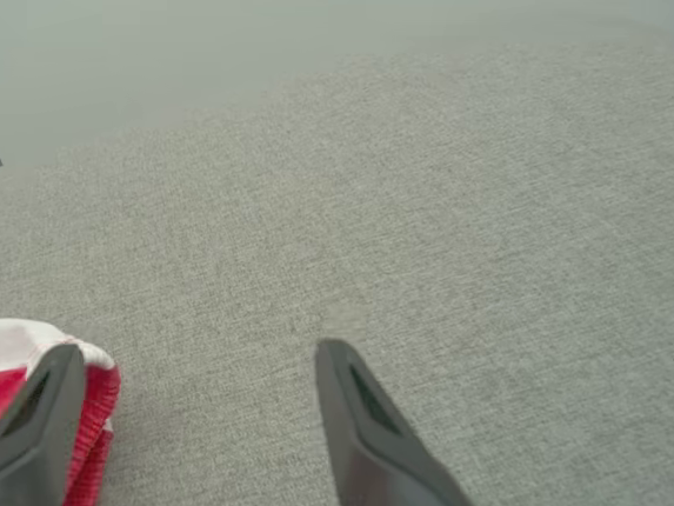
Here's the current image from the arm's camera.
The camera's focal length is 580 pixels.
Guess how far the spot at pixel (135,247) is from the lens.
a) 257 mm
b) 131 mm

a) 257 mm

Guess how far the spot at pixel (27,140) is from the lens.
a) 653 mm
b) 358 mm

a) 653 mm

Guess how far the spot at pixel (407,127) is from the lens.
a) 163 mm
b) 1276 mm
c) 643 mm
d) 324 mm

d) 324 mm

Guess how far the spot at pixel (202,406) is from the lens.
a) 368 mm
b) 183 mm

b) 183 mm

